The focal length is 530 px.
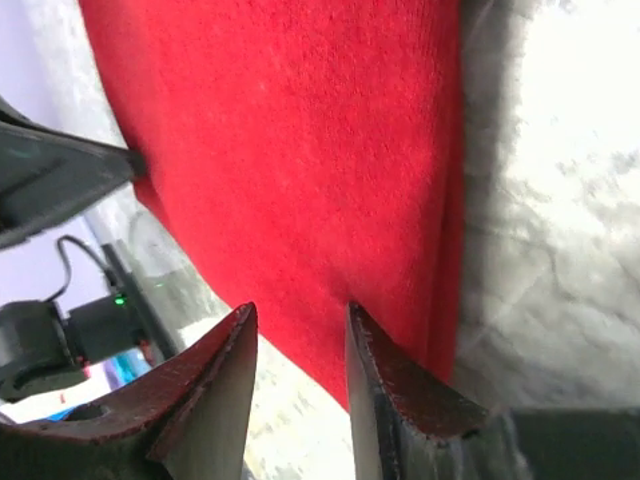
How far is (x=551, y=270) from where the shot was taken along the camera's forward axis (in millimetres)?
92

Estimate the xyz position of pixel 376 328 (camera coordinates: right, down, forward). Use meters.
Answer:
(0.013, 0.020, 0.121)

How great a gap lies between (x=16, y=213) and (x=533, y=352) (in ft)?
0.885

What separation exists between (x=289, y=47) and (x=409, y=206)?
0.157ft

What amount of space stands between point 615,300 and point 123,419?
0.077m

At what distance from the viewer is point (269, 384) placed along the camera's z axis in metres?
0.259

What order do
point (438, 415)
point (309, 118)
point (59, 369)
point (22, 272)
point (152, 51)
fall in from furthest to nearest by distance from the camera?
point (22, 272)
point (59, 369)
point (152, 51)
point (309, 118)
point (438, 415)

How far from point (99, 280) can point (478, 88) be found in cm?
84.6

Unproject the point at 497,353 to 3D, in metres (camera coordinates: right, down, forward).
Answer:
(0.038, 0.024, 0.111)

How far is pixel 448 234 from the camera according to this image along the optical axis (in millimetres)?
107

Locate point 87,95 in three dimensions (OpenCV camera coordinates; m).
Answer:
(-0.183, -0.114, 0.414)

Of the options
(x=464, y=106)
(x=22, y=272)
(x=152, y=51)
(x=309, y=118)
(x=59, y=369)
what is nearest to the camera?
(x=464, y=106)

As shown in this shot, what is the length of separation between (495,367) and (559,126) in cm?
5.5

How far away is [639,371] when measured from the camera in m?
0.084

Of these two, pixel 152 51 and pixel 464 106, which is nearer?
pixel 464 106

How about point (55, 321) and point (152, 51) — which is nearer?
point (152, 51)

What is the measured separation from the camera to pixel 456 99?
0.094 metres

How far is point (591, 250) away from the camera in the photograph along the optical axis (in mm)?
84

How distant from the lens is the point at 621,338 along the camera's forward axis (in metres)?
0.085

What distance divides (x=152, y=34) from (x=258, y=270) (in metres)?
0.095

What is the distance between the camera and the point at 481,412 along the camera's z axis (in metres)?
0.074

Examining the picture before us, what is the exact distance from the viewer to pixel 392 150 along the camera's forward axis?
0.345 ft

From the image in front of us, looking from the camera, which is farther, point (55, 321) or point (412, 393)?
point (55, 321)
